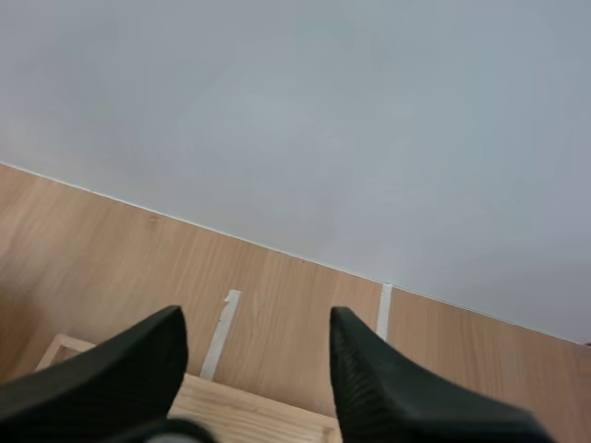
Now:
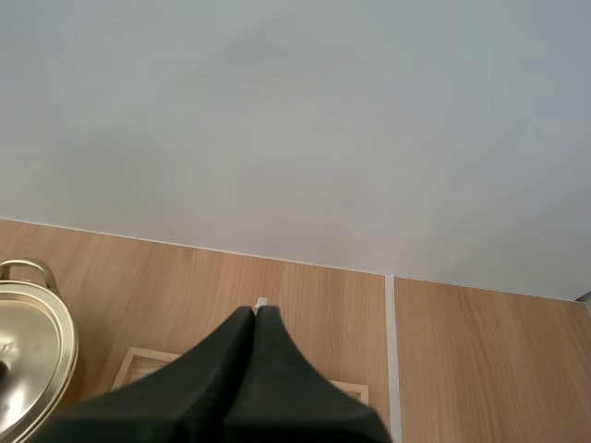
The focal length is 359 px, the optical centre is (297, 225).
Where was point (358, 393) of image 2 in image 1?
[331, 429]
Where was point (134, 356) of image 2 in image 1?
[61, 347]
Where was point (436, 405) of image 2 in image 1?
out of view
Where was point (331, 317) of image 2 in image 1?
[314, 326]
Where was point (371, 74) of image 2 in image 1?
[453, 29]
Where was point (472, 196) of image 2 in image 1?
[522, 220]
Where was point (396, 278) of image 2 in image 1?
[395, 289]
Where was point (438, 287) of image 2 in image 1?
[439, 306]
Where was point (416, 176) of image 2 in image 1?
[462, 184]
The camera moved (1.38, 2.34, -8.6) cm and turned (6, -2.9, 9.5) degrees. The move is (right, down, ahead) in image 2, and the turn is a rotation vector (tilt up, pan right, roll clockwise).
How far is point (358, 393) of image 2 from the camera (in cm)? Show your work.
Same point in image 1: (331, 429)
Lens distortion: small
Without the rotation = (331, 429) rotated by (-6, 2.9, -9.5) degrees = (392, 473)
Parallax in y = 473 - 393 = 80 px
Pixels from centre = 473 - 225 = 248 px
Depth = (focal length × move down - pixels from centre × move ahead) / parallax = (359 × 2.34 - 248 × (-8.6)) / 80 = (840.06 - (-2132.8)) / 80 = 2972.86 / 80 = 37.2 cm
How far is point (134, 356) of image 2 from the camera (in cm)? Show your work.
Same point in image 1: (61, 347)
Lens distortion: small
Without the rotation = (61, 347) rotated by (-6, 2.9, -9.5) degrees = (102, 423)
Parallax in y = 423 - 356 = 67 px
Pixels from centre = 423 - 225 = 198 px
Depth = (focal length × move down - pixels from centre × move ahead) / parallax = (359 × 2.34 - 198 × (-8.6)) / 67 = (840.06 - (-1702.8)) / 67 = 2542.86 / 67 = 38.0 cm
